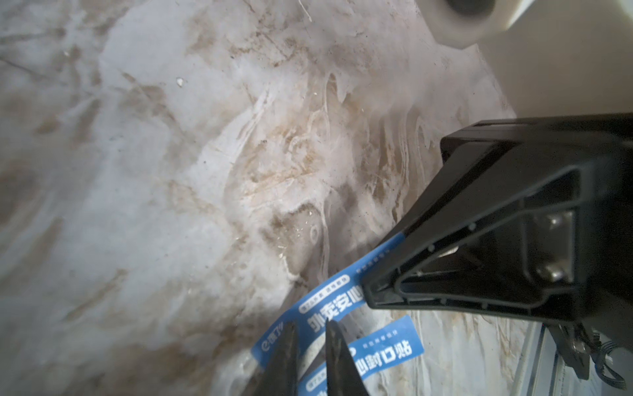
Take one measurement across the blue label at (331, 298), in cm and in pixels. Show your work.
True size ≈ 1.6 cm
Edges: (320, 285), (345, 315)
Apparent size = √((345 - 320)² + (315 - 285)²) = 39 px
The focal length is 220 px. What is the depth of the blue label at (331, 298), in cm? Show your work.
Depth = focal length × true size / apparent size = 220 × 1.6 / 39 = 9.0 cm
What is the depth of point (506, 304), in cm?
8.6
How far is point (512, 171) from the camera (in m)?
0.08
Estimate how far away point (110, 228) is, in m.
0.07
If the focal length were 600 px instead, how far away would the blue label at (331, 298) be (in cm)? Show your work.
Depth = focal length × true size / apparent size = 600 × 1.6 / 39 = 24.6 cm
